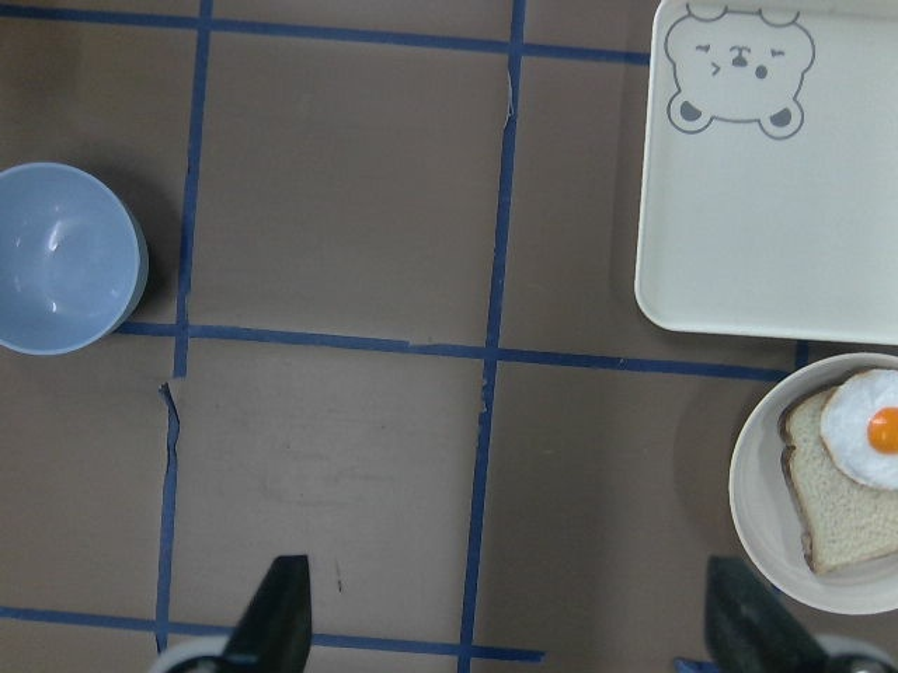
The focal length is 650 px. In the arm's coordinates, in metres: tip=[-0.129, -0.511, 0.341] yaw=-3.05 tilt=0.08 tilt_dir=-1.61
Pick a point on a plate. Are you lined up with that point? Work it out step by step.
Plate: at (768, 526)
Going straight down, the gripper lands at: (468, 395)
Offset right in the picture ≈ 0.229 m
Offset up in the picture ≈ -0.105 m
Picture right, in the arm's axes = (cos(yaw), sin(yaw)) = (cos(-3.05), sin(-3.05)) = (-0.996, -0.091)
Picture up, in the arm's axes = (-sin(yaw), cos(yaw)) = (0.091, -0.996)
Move = offset right × picture right + offset up × picture up = 0.229 × (-0.996, -0.091) + (-0.105) × (0.091, -0.996) = (-0.238, 0.084) m
New position = tip + move = (-0.129, -0.511) + (-0.238, 0.084) = (-0.367, -0.427) m
Distance to move = √((-0.238)² + 0.084²) = 0.252 m
Lined up (within 0.02 m)? 0.252 ≥ 0.02, so no
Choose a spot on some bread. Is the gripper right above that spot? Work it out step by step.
Bread: at (849, 519)
Going straight down, the gripper lands at: (468, 395)
Offset right in the picture ≈ 0.284 m
Offset up in the picture ≈ -0.096 m
Picture right, in the arm's axes = (cos(yaw), sin(yaw)) = (cos(-3.05), sin(-3.05)) = (-0.996, -0.091)
Picture up, in the arm's axes = (-sin(yaw), cos(yaw)) = (0.091, -0.996)
Move = offset right × picture right + offset up × picture up = 0.284 × (-0.996, -0.091) + (-0.096) × (0.091, -0.996) = (-0.292, 0.070) m
New position = tip + move = (-0.129, -0.511) + (-0.292, 0.070) = (-0.421, -0.441) m
Distance to move = √((-0.292)² + 0.070²) = 0.300 m
Lined up (within 0.02 m)? 0.300 ≥ 0.02, so no
